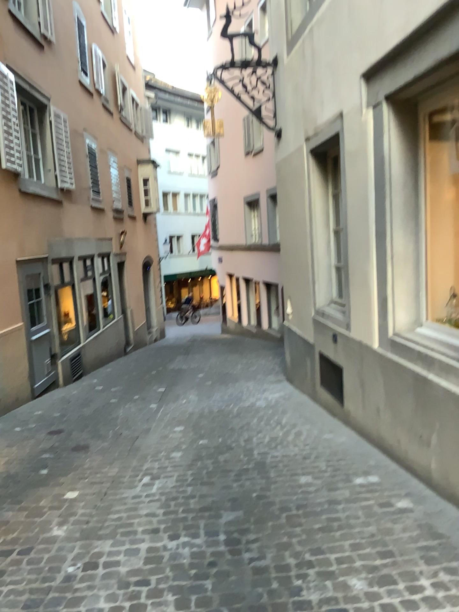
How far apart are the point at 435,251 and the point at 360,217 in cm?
63

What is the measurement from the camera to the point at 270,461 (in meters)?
3.98

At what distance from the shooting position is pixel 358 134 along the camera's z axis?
395 cm

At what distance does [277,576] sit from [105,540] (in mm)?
1066

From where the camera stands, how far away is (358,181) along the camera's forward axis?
4.02 meters

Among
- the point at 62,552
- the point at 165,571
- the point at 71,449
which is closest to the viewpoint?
the point at 165,571

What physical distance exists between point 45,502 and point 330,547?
1.98 meters

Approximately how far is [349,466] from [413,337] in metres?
1.06

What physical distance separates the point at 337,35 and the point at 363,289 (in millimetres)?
2193

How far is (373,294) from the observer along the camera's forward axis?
12.8ft

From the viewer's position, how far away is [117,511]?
10.7ft

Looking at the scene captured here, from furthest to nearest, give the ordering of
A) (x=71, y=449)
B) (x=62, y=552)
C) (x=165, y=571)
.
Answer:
1. (x=71, y=449)
2. (x=62, y=552)
3. (x=165, y=571)

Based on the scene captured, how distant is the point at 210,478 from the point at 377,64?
3152 millimetres

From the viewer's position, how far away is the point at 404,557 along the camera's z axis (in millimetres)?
2451

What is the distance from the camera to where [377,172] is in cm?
369

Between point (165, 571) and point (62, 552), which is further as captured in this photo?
point (62, 552)

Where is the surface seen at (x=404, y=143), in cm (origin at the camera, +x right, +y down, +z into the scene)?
(126, -111, 363)

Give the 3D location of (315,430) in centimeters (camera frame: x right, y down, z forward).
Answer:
(80, 121, 468)

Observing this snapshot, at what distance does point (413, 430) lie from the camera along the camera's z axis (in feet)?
11.2

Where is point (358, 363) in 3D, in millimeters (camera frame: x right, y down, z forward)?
(1130, 557, 4406)

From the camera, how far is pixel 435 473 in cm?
313
